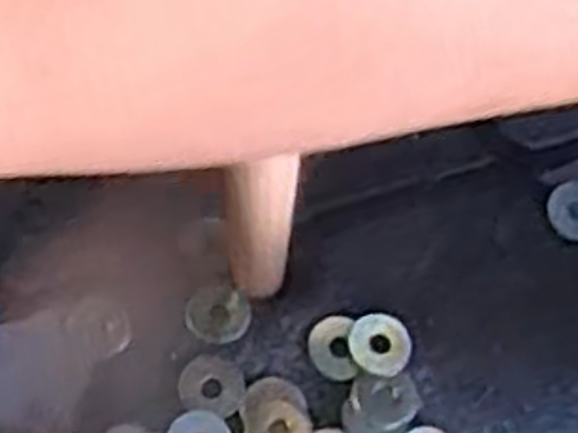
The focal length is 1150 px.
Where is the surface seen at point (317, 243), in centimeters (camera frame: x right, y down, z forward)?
(1.1, 1.1, 44.9)

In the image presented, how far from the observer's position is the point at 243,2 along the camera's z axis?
176 mm

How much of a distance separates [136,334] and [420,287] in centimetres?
11.1

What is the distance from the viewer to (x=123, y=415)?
1.389ft

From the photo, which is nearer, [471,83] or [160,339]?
[471,83]

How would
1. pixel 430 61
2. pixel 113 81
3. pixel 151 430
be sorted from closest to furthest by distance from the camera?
pixel 113 81 < pixel 430 61 < pixel 151 430

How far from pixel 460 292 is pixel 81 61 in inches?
11.67

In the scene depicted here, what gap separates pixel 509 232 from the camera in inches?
18.12

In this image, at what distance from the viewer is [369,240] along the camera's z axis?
1.482 ft

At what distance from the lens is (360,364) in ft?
1.433

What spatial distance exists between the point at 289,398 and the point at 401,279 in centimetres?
6.4

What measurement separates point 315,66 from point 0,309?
0.277 meters

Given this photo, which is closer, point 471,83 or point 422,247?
point 471,83

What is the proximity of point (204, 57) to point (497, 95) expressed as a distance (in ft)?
0.231

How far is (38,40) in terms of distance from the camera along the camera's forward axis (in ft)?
0.554

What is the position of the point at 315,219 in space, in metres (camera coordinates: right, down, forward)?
(0.010, 0.001, 0.453)

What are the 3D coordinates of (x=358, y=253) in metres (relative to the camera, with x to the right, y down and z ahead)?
(0.027, 0.014, 0.449)

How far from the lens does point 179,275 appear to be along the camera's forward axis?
447mm

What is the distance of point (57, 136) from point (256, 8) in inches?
1.56

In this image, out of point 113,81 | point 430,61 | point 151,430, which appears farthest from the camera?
point 151,430

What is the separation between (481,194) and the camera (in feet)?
1.522

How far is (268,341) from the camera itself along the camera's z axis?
1.438 feet
